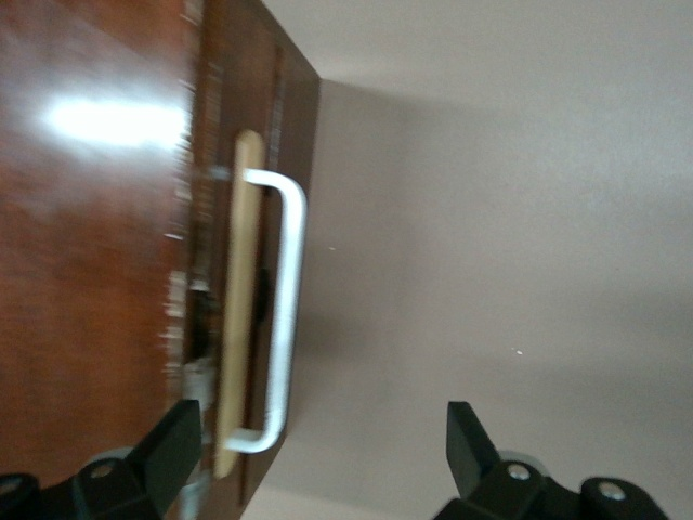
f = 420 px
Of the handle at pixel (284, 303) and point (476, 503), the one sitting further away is the handle at pixel (284, 303).
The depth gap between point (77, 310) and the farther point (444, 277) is 0.18m.
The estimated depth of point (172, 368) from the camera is 0.19m.
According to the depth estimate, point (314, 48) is 0.37m from the camera.
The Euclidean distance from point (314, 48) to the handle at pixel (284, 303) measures 0.25m.
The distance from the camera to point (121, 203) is 0.18m.
